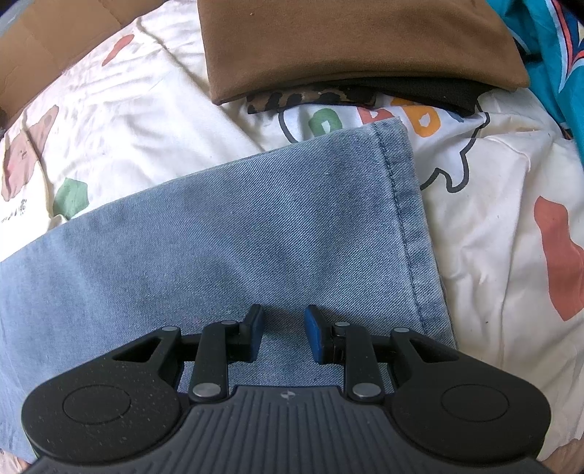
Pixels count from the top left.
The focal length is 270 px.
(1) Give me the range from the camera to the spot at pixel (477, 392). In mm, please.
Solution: about 48 millimeters
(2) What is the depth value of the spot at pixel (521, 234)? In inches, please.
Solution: about 4.9 inches
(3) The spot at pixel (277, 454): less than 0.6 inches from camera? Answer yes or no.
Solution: no
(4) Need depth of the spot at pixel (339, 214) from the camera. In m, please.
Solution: about 0.124 meters
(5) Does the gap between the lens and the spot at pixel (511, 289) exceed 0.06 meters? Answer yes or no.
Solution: yes
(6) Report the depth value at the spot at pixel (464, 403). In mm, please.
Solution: about 45 millimeters
